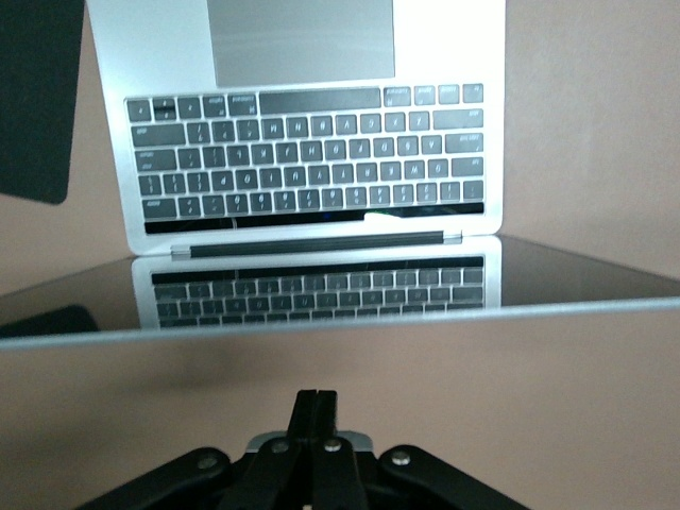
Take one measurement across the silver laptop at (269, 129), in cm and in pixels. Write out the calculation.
Real size ≈ 30.2 cm
Opposite edges: (111, 129), (503, 129)
Size in the image = 503 − 111 = 392 px
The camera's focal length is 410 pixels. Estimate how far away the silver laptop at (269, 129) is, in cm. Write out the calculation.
Depth = focal length × real size ÷ size in the image = 410 × 30.2 ÷ 392 = 31.6 cm
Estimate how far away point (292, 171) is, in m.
0.321
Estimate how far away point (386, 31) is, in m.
0.304
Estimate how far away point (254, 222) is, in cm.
32.8
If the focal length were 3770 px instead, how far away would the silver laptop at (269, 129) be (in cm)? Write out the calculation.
Depth = focal length × real size ÷ size in the image = 3770 × 30.2 ÷ 392 = 290.4 cm
